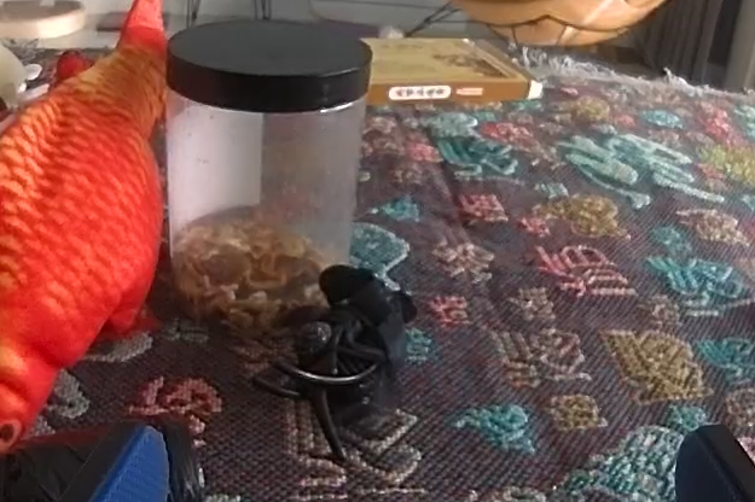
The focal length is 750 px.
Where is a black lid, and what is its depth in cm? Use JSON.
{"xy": [239, 64], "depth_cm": 27.0}
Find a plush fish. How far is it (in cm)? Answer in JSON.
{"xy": [45, 228], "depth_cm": 22.9}
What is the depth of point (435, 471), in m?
0.257
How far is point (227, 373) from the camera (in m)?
0.290
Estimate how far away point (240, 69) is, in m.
0.267
